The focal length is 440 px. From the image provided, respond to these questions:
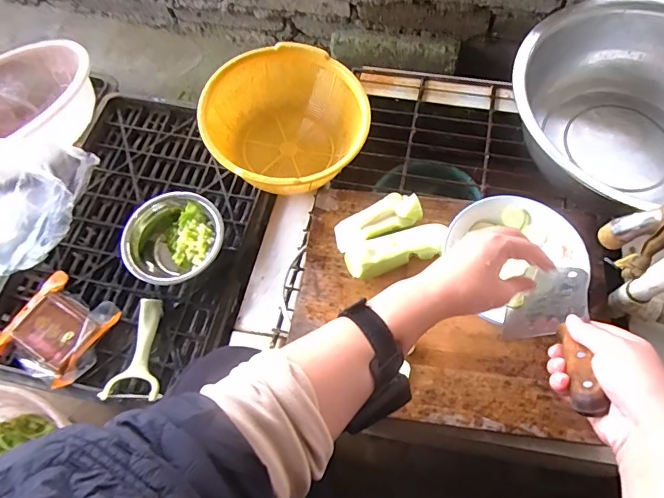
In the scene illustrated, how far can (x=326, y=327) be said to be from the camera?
377 mm

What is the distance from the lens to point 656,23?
2.079 ft

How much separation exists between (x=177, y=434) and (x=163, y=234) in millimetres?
459

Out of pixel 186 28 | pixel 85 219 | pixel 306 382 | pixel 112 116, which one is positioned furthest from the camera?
pixel 186 28

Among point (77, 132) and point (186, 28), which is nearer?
point (77, 132)

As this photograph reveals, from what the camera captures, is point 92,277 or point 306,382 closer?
point 306,382

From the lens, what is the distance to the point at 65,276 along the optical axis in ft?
2.166

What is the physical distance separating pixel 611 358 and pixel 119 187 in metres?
0.707

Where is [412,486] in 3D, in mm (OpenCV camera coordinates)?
(143, 412, 764)

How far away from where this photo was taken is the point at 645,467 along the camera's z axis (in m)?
0.271

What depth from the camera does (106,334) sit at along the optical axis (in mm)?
621

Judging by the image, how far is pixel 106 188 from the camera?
724 millimetres

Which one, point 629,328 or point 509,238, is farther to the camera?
point 629,328

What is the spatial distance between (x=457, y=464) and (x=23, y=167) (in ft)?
2.720

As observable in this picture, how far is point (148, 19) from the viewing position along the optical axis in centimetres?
95.3

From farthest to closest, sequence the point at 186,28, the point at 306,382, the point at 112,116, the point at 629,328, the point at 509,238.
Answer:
the point at 186,28 → the point at 112,116 → the point at 629,328 → the point at 509,238 → the point at 306,382

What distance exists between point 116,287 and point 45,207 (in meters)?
0.141

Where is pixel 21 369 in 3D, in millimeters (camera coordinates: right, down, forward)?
(-399, 155, 603)

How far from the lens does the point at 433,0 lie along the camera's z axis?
2.434ft

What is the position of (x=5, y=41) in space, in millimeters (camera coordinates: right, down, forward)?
(-689, -442, 980)

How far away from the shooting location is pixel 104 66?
0.949 meters

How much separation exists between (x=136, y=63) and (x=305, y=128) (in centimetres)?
44.6

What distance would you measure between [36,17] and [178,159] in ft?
1.960
